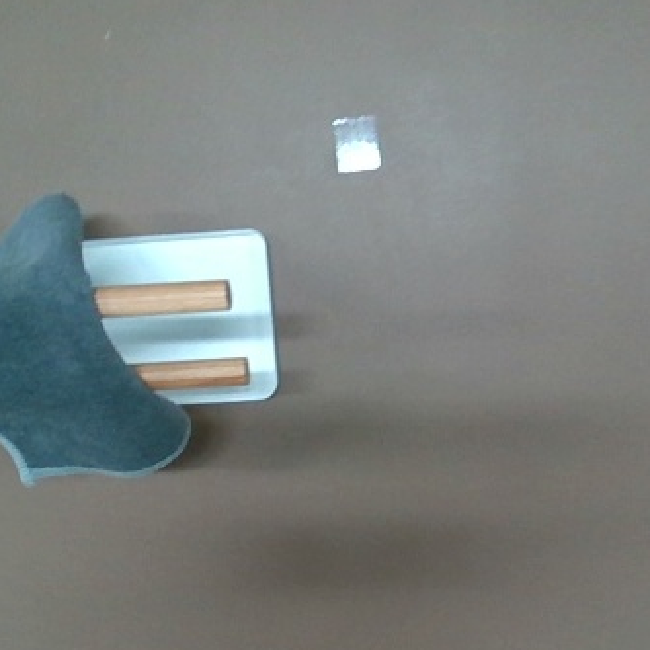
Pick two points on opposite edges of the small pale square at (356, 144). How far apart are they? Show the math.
True span ≈ 3.1 cm
Opposite edges: (354, 118), (359, 171)
Span in the image = sqrt((359 - 354)^2 + (171 - 118)^2) = 53 px
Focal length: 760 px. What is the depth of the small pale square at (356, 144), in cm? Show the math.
Distance = focal length * true span / span in the image = 760 * 3.1 / 53 = 44.5 cm
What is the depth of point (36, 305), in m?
0.345
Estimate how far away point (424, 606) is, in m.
0.513
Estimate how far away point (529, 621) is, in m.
0.513
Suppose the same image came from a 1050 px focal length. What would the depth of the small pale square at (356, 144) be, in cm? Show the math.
Distance = focal length * true span / span in the image = 1050 * 3.1 / 53 = 61.4 cm
